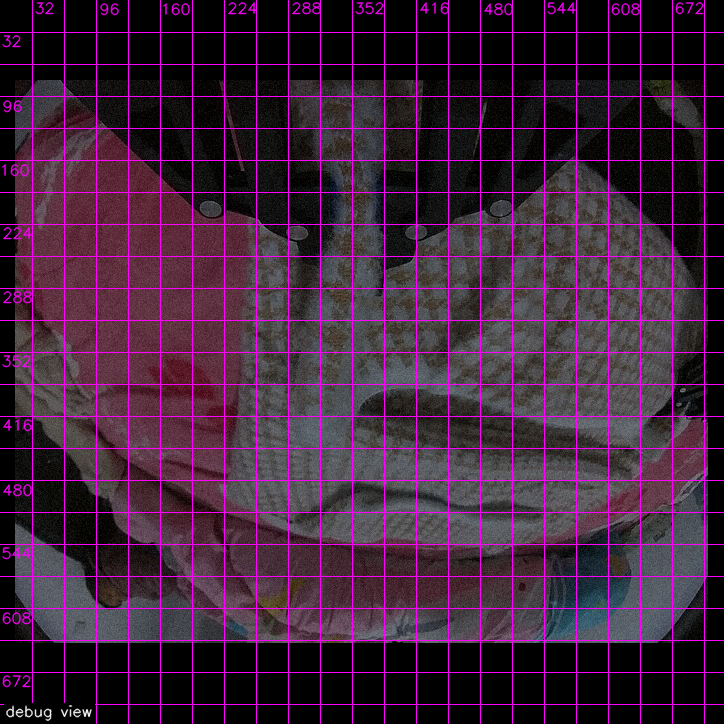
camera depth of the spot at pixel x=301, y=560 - 0.407m
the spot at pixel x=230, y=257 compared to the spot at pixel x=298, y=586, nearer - the spot at pixel x=230, y=257
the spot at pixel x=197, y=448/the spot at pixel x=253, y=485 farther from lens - the spot at pixel x=197, y=448
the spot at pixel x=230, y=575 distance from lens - 0.361m
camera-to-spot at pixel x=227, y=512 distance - 0.425m
